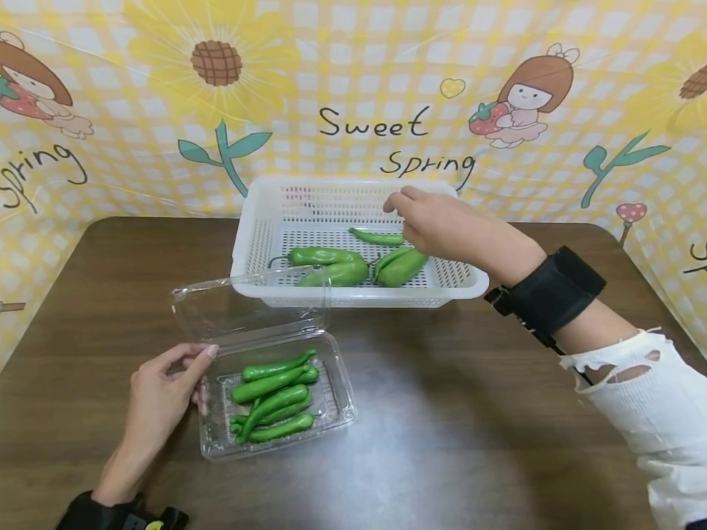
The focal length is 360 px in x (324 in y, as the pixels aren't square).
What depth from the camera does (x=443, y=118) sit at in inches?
20.33

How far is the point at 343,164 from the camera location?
588 mm

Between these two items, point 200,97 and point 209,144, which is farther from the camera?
point 209,144

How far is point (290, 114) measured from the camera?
49.3cm

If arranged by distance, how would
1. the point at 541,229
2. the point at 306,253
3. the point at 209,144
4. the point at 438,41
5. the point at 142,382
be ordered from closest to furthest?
the point at 142,382 < the point at 438,41 < the point at 209,144 < the point at 306,253 < the point at 541,229

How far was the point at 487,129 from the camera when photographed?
21.57 inches

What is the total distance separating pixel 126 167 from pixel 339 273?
0.36 meters

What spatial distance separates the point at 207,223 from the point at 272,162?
0.701ft

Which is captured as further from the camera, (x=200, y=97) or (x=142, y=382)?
(x=200, y=97)

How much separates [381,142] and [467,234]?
285mm

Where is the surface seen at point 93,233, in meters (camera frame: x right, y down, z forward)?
(-0.502, -0.068, 0.680)

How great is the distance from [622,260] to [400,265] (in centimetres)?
43.9

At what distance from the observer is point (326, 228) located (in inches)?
26.42

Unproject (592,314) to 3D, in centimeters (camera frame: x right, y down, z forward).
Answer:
(19.9, 4.6, 30.5)

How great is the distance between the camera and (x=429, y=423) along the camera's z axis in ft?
1.53

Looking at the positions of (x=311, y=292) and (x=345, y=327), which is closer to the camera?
(x=311, y=292)

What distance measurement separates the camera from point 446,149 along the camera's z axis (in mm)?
581

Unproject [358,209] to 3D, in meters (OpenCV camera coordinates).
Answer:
(0.009, -0.114, 0.663)

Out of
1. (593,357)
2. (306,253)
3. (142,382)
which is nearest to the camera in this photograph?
(593,357)

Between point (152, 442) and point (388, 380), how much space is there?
0.29m

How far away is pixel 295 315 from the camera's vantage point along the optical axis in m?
0.47

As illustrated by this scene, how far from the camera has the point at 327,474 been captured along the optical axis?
416mm

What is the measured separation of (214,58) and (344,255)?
0.34 m
